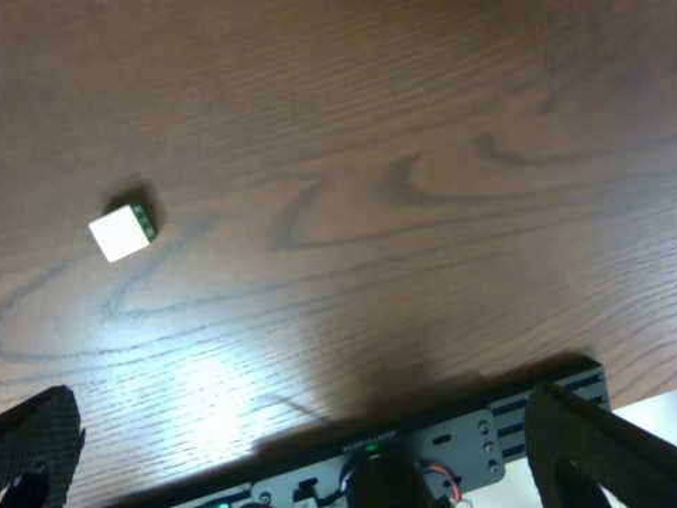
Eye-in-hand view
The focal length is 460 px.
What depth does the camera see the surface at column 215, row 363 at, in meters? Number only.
0.353
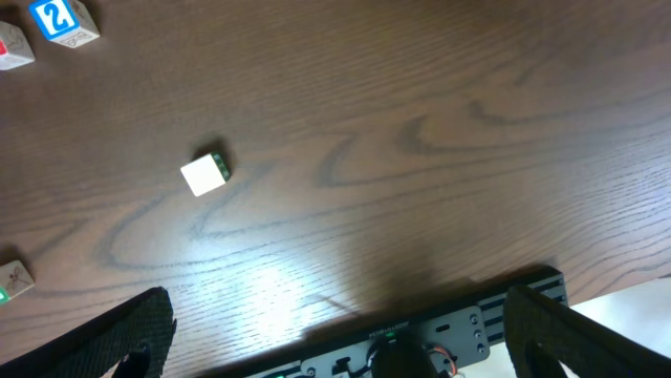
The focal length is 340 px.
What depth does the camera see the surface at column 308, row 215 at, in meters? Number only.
0.353
